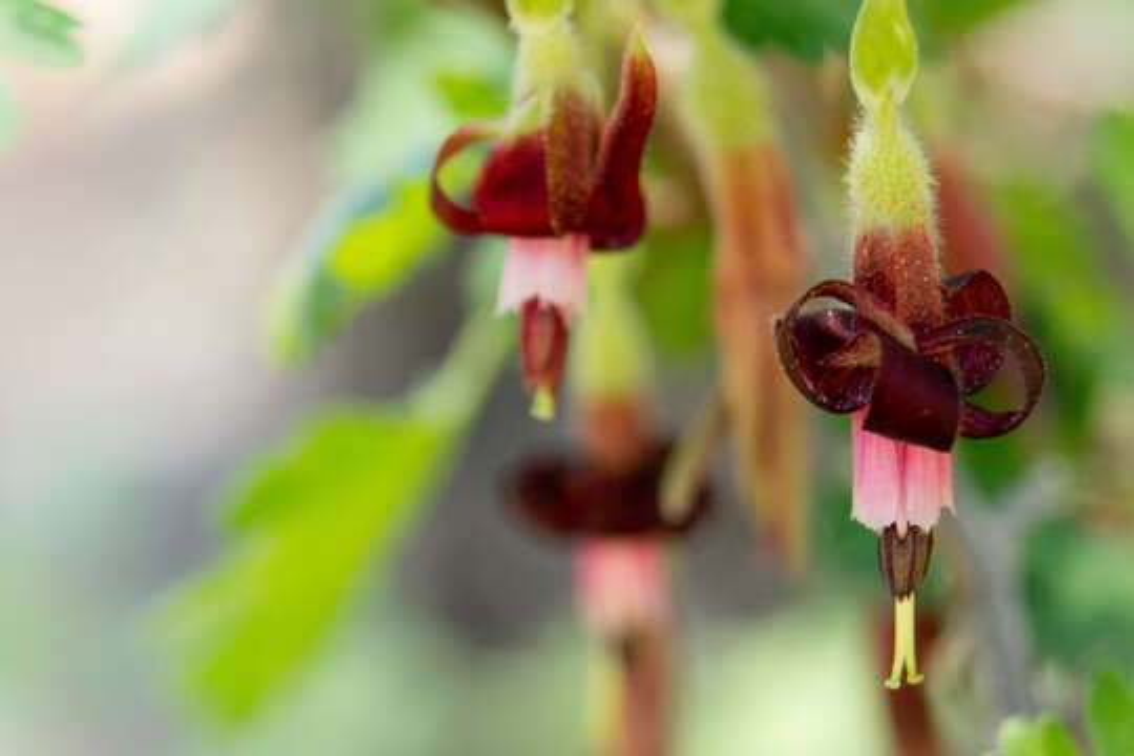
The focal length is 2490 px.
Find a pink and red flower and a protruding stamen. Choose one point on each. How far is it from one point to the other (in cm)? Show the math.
Pink and red flower: at (557, 204), depth ≈ 9.7 cm
Protruding stamen: at (542, 353), depth ≈ 10.1 cm
Gap across the image ≈ 0.6 cm
Depth gap = 10.1 − 9.7 = 0.4 cm
Distance = √(gap across the image² + depth gap²) = √(0.6² + 0.4²) = 0.7 cm
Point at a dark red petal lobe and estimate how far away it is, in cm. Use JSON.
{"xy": [624, 156], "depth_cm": 9.8}
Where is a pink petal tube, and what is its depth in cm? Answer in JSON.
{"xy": [897, 481], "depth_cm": 9.4}
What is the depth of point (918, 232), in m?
0.10
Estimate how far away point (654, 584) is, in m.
0.14
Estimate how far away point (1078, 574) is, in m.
0.14
